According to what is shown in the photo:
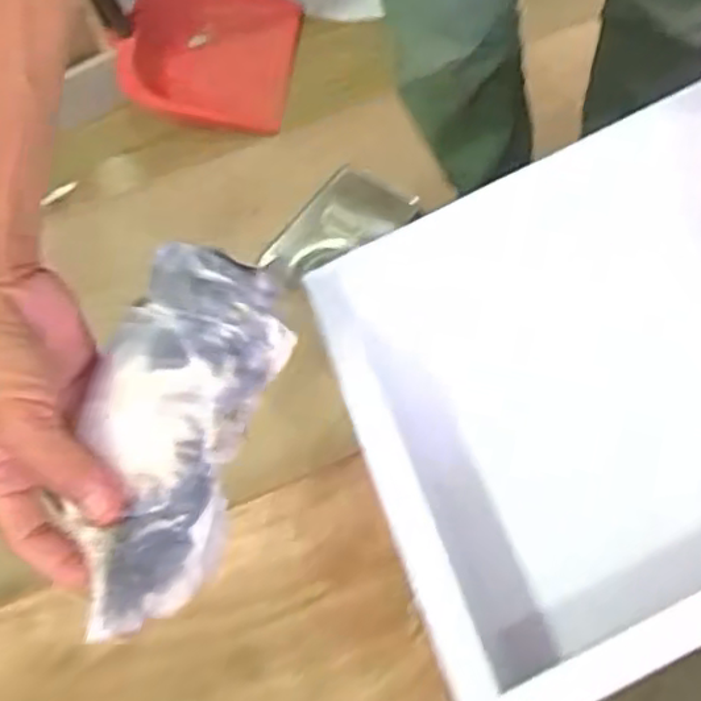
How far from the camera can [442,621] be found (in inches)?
16.58

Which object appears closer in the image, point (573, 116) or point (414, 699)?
point (414, 699)

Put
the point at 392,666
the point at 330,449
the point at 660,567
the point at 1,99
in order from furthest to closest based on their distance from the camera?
1. the point at 330,449
2. the point at 392,666
3. the point at 660,567
4. the point at 1,99

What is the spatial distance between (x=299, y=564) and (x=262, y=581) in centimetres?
2.6

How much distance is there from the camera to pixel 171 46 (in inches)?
51.34

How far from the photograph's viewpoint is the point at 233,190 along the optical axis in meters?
1.22

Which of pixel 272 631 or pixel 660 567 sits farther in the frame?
pixel 272 631

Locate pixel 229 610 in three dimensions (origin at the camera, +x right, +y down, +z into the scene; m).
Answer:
(-0.072, 0.170, 0.564)

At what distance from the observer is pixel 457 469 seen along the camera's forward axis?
0.52 meters

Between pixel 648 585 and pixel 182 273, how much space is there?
33.4 centimetres

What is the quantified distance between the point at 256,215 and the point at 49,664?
74.3 cm

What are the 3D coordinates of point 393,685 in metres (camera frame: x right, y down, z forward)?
(0.034, 0.210, 0.518)

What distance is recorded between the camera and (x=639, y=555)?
0.48m

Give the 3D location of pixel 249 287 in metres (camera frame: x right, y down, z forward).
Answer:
(-0.048, -0.035, 0.425)

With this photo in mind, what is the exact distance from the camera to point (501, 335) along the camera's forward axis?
21.18 inches

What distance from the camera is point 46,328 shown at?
40.2 cm

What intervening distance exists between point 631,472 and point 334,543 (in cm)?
21.1

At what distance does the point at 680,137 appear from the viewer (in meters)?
0.52

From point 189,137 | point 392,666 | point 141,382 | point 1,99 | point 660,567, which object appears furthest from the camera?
point 189,137

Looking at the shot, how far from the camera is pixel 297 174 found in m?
1.22

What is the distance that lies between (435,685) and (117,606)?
0.22 metres

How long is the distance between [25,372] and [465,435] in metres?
0.27
